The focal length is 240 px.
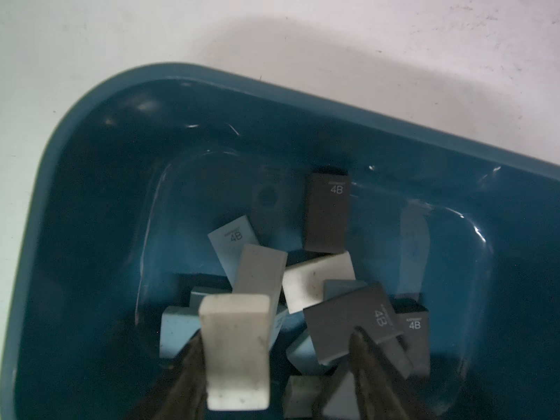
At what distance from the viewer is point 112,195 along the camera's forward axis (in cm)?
11.2

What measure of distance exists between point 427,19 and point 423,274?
0.155 m

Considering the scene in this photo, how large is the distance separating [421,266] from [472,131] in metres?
0.091

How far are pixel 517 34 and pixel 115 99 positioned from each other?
0.238m

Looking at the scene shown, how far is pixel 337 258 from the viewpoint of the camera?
14.3 centimetres

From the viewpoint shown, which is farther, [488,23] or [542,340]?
[488,23]

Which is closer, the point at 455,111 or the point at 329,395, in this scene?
the point at 329,395

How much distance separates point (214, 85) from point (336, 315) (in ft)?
0.371

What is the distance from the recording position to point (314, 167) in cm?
14.4

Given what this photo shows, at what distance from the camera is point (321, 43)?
5.82 inches

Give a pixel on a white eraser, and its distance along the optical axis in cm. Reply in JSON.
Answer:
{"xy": [236, 349], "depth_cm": 7.9}

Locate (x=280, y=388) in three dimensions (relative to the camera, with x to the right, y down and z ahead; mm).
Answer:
(1, 106, 151)

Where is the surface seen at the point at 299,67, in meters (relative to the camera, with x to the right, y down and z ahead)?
(0.013, -0.085, 0.148)

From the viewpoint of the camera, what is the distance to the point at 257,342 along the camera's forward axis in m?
0.079

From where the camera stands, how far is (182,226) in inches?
5.70

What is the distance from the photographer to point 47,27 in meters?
0.140

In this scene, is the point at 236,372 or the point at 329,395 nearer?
the point at 236,372

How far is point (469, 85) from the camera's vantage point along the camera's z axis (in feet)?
0.503
